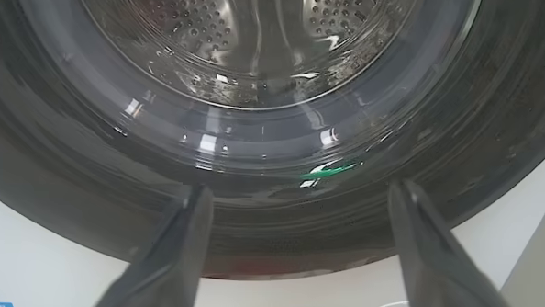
What depth would a depth sensor at the camera report for pixel (240, 191), in centimetres? A rough figure will do. Format: JSON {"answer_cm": 38}
Does the camera see pixel (353, 233) at a greater distance than pixel (530, 62)? Format: JSON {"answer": true}
Need depth of pixel (14, 239) from the camera. I need it in centimetres. A rough figure will do. Format: JSON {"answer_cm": 43}
Does pixel (405, 106) sit beyond the 20 centimeters mark from the camera? Format: JSON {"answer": true}
Does the gap between the lens and pixel (55, 28) exceed 50 centimeters? Format: JSON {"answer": false}
please estimate depth for pixel (83, 96)
I need it in centimetres. A rough figure will do. Format: JSON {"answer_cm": 34}
how far away is pixel (405, 106) from pixel (240, 191)
I need it in centimetres. A rough figure will do. Format: JSON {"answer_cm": 15}
Tell me the distance between pixel (55, 28) and pixel (83, 96). I need it in centimetres. A rough figure will do. Format: JSON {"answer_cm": 5}
